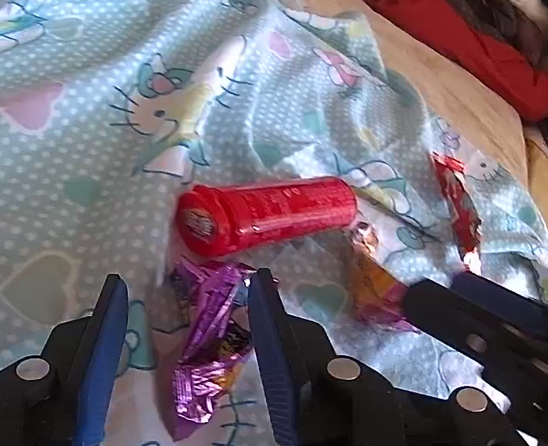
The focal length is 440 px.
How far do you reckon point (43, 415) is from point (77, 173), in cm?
Approx. 13.5 cm.

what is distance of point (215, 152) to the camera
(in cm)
Approx. 22.4 cm.

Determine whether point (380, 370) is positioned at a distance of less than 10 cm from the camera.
No.

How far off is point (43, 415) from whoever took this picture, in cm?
Approx. 6.6 cm.

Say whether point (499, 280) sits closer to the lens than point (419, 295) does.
No.

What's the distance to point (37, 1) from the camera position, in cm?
Approx. 20.8 cm.

